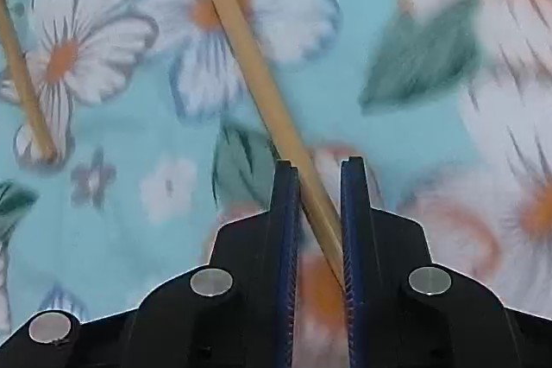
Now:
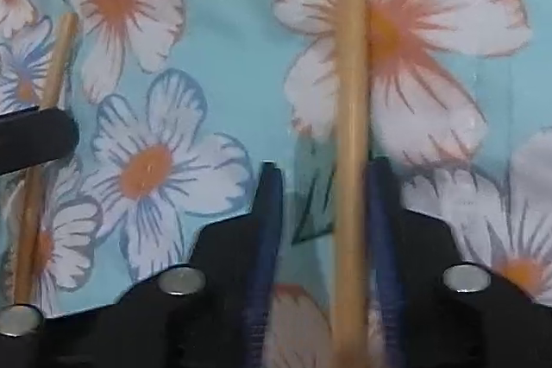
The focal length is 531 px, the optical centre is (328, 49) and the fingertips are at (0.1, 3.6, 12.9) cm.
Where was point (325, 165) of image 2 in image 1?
[419, 42]
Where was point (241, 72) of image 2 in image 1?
out of view
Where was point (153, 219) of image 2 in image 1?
[222, 53]
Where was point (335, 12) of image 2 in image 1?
out of view
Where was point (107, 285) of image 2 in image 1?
[144, 109]
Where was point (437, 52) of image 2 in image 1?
out of view
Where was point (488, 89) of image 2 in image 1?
out of view
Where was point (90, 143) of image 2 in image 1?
out of view
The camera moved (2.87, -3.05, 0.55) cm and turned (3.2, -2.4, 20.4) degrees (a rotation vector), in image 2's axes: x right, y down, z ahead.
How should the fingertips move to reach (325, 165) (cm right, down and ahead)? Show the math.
In image 1: (419, 42)
Lens distortion: small
Without the rotation = (419, 42) rotated by (-3.2, 2.4, -20.4) degrees = (439, 36)
Parallax in y = 36 - 165 = -129 px
Pixels from centre = 36 - 49 = -13 px
Depth = (focal length · move down - pixels from centre · move ahead) / parallax = (531 · (-3.05) - (-13) · 0.55) / (-129) = (-1619.55 - (-7.15)) / (-129) = -1612.4 / (-129) = 12.5 cm
Right of the camera = (x - centre x) · depth / focal length = (325 - 328) · 12.5 / 531 = -0.1 cm
Down from the camera = (y - centre y) · depth / focal length = (165 - 49) · 12.5 / 531 = 2.7 cm
Offset = (right, down, depth) - fingertips = (-0.1, 2.7, 12.5) - (0.1, 3.6, 12.9) = (-0.2, -0.9, -0.4) cm
Is that point where the fingertips would close? yes
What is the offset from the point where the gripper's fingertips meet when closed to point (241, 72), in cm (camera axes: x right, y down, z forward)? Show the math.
In image 1: out of view, so can't triangulate
Estimated depth ≈ 14.5 cm
Right of the camera = (x - centre x) · depth / focal length = (241 - 328) · 14.5 / 531 = -2.4 cm
Down from the camera = (y - centre y) · depth / focal length = (72 - 49) · 14.5 / 531 = 0.6 cm
Offset = (right, down, depth) - fingertips = (-2.4, 0.6, 14.5) - (0.1, 3.6, 12.9) = (-2.5, -3.0, 1.6) cm
Is that point where the fingertips would close? no
